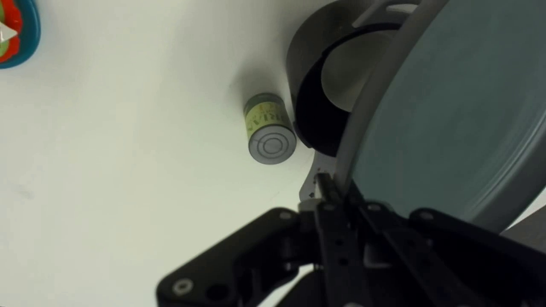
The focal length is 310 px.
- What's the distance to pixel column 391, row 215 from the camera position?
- About 12.4 centimeters from the camera.
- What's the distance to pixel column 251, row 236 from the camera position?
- About 10.8 centimeters from the camera.
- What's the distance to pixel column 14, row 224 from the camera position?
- About 36.8 centimeters from the camera.
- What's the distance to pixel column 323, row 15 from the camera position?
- About 24.9 centimeters from the camera.
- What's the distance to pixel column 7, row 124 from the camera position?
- About 29.4 centimeters from the camera.
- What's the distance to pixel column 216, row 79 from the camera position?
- About 29.8 centimeters from the camera.
